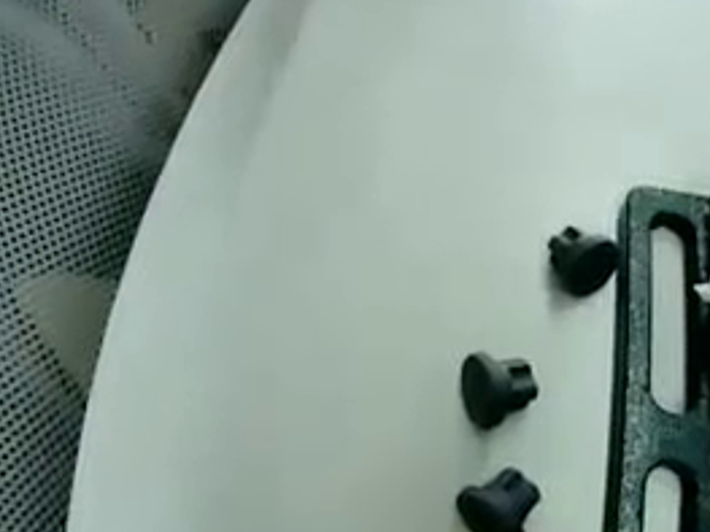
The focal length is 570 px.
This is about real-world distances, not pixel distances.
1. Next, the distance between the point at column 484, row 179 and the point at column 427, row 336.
About 5.5 cm.
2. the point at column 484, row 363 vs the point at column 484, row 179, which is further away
The point at column 484, row 179.
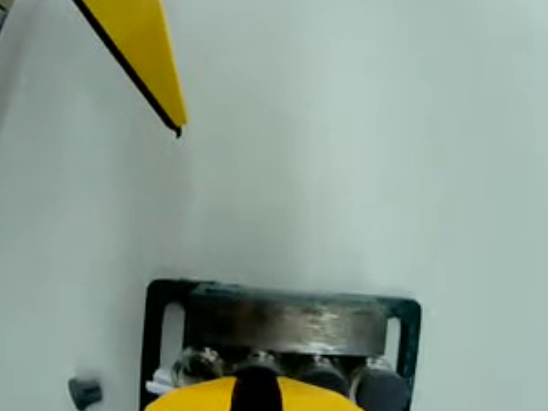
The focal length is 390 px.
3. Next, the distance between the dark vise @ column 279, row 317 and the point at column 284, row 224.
About 6.2 cm.
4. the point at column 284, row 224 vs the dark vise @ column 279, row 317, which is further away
The point at column 284, row 224.
